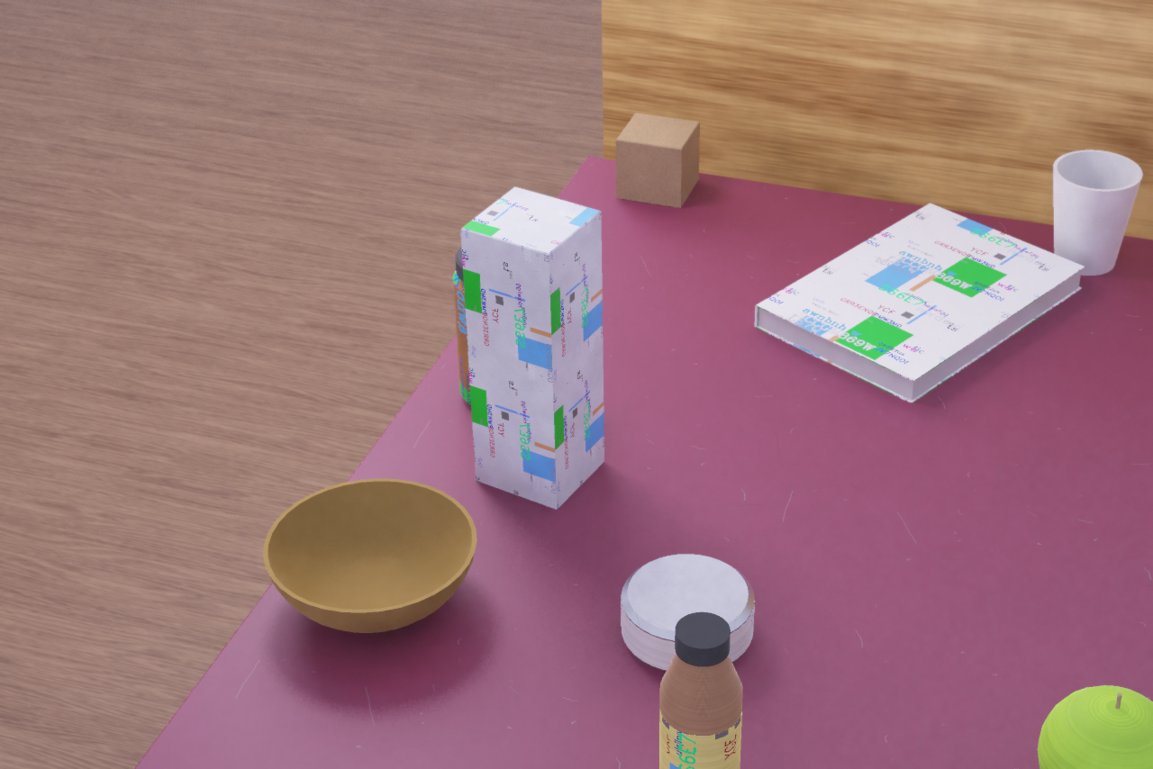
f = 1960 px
For point 408,144 and the book at 919,301, which is farther from the camera?
Answer: point 408,144
What's the camera depth reading for the box at 535,344 in m?
Answer: 1.31
In terms of distance from the camera, does the bowl at 370,554 exceed point 22,539? True or false?
Answer: False
Between the can at 679,596 and the box at 535,344, how far is it in m?
Answer: 0.20
